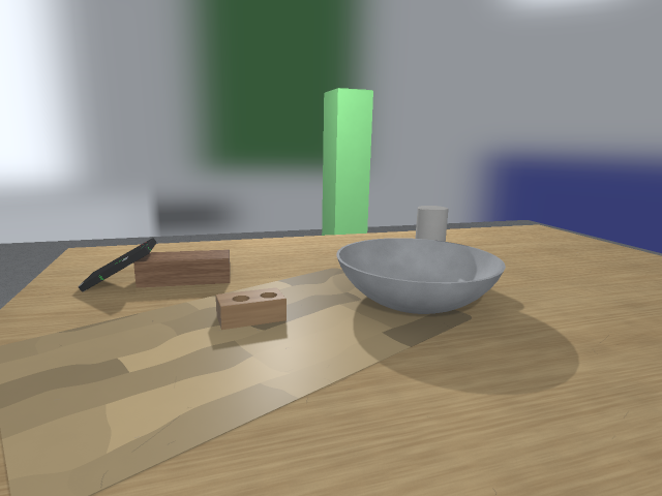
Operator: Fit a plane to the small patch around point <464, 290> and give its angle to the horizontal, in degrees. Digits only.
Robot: 64
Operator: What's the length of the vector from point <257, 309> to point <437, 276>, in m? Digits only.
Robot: 0.23
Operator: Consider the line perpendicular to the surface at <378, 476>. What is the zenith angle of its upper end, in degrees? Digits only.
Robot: 0
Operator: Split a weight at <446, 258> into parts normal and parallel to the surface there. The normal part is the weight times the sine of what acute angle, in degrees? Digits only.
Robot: 34
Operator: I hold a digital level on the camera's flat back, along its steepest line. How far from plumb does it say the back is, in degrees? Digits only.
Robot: 14
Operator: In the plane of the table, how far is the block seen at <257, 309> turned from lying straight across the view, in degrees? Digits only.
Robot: 22
